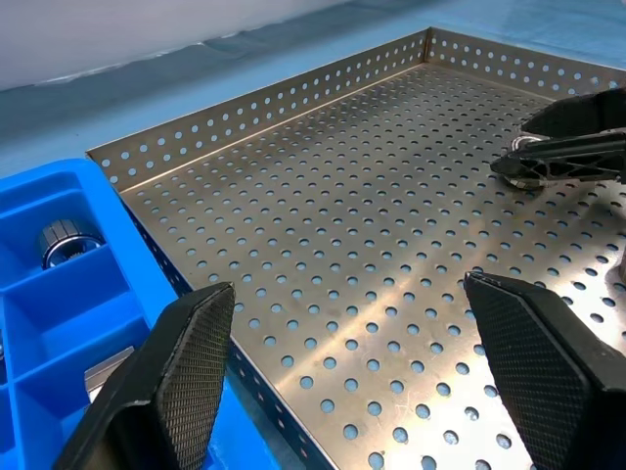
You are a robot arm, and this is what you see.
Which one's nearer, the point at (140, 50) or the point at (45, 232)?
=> The point at (45, 232)
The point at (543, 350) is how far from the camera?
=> 7.1 centimetres
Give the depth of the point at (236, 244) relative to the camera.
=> 25.6 centimetres
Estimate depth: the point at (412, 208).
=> 27.5 centimetres
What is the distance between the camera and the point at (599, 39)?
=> 51.7 centimetres
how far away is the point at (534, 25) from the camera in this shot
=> 57.4 centimetres
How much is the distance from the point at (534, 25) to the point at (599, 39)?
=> 9.4 centimetres
